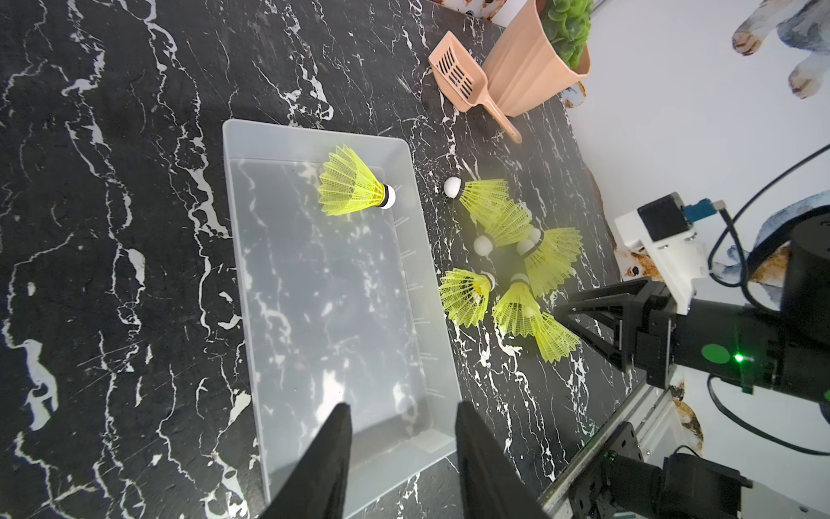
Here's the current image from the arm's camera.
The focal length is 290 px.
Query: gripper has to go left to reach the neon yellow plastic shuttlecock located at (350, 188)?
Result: yes
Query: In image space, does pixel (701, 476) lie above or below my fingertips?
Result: below
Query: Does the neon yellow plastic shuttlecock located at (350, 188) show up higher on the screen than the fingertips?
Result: yes
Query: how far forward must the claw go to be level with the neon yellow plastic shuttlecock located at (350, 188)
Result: ~8.6 inches
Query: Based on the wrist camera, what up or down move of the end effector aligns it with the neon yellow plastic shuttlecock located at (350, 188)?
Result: 0.5 inches up
